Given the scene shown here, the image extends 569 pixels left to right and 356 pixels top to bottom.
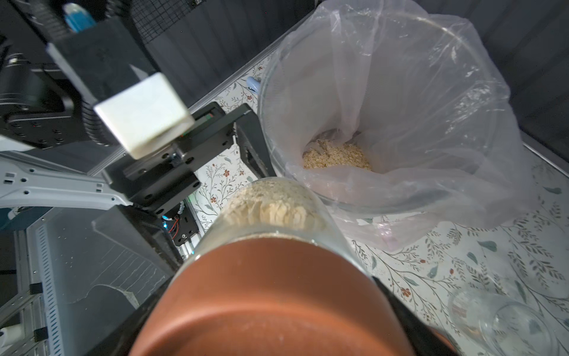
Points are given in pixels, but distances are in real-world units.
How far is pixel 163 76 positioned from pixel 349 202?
0.569 feet

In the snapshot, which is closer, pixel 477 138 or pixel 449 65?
pixel 477 138

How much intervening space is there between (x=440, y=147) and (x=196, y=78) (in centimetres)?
67.7

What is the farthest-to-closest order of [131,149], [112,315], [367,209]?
[112,315], [367,209], [131,149]

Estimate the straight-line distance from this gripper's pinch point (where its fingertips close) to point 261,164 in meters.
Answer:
0.096

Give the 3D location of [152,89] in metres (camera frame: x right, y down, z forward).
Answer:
(-0.043, -0.028, 0.070)

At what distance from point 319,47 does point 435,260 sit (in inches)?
17.48

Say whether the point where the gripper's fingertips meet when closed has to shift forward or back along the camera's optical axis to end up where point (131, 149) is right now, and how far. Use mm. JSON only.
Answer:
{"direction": "back", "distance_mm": 25}

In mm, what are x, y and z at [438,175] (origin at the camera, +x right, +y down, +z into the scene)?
(141, 0, 171)

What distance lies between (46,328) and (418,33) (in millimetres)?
1039

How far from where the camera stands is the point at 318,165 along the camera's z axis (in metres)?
0.504

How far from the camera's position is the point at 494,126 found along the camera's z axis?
0.643 ft

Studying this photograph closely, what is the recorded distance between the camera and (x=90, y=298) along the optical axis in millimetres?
552

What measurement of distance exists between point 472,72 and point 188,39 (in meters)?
0.629

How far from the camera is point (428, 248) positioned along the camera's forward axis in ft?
1.368

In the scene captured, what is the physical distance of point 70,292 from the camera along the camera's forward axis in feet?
1.876

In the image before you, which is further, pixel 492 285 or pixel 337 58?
pixel 492 285

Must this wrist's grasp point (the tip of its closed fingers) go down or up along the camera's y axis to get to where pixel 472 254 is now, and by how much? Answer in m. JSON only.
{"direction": "down", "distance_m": 0.098}

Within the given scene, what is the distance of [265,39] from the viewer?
700 mm

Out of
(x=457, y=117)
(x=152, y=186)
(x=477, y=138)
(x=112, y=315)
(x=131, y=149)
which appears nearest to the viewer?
(x=131, y=149)

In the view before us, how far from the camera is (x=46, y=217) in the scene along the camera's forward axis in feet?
2.206

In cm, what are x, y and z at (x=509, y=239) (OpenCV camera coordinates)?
(46.1, 11.9, 39.2)

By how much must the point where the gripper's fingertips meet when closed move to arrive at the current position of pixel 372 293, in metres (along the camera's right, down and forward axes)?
(0.027, -0.019, -0.038)

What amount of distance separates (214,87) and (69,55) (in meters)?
0.708

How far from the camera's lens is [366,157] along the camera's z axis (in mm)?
464

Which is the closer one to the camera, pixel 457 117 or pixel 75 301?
pixel 457 117

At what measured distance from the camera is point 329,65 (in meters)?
0.314
